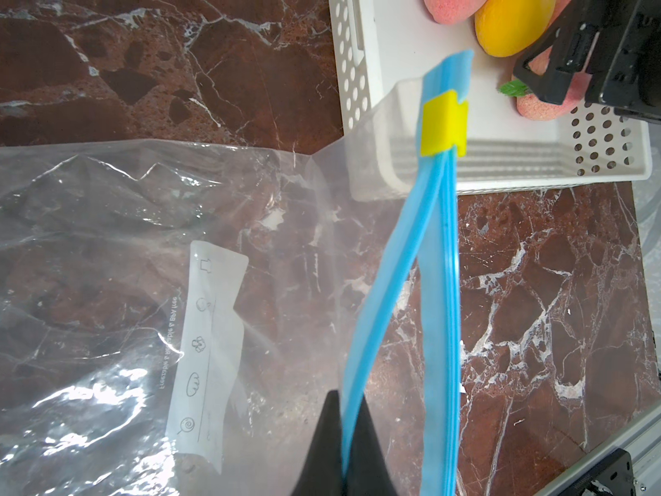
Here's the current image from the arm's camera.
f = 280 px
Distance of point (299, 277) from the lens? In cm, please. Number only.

23.6

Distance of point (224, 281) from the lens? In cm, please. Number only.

21.7

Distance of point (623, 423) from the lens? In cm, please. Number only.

37.7

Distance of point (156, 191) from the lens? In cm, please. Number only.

20.5

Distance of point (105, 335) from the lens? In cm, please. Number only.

19.3

